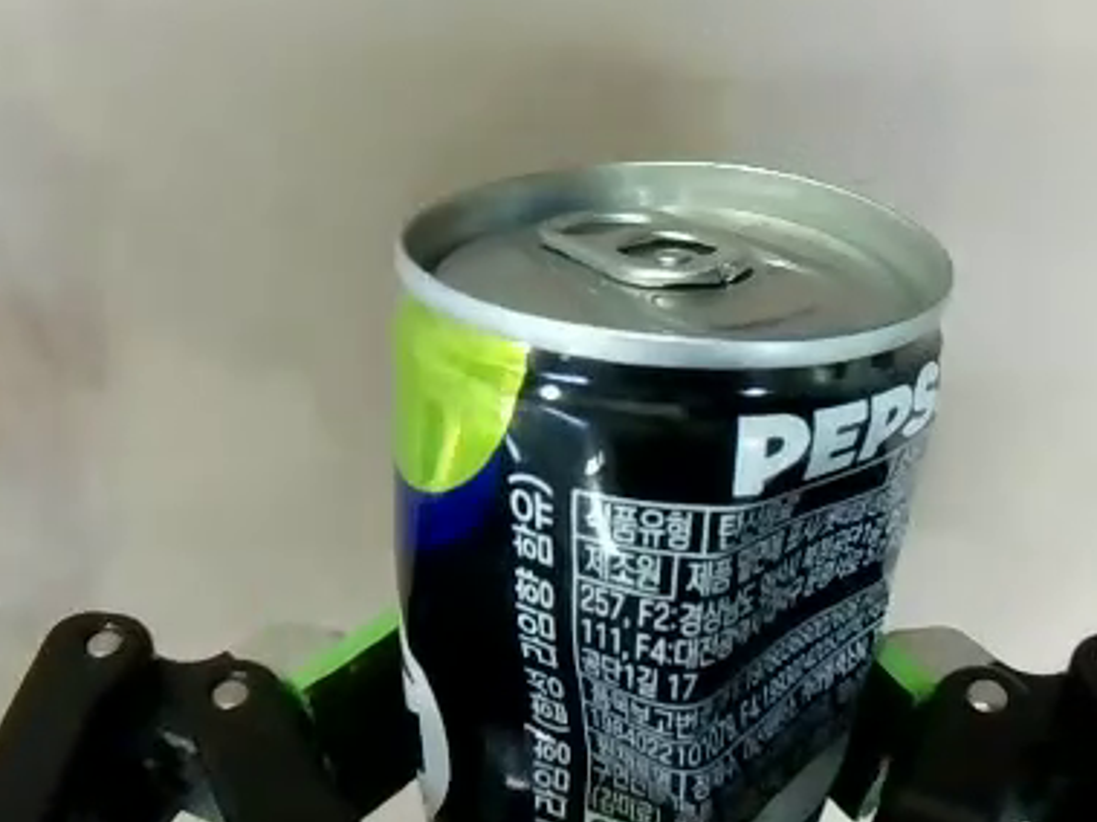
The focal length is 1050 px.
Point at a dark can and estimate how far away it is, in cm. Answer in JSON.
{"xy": [667, 380], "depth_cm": 7.8}
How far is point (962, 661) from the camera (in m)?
0.11
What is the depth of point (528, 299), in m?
0.08
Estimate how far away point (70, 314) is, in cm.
14.7
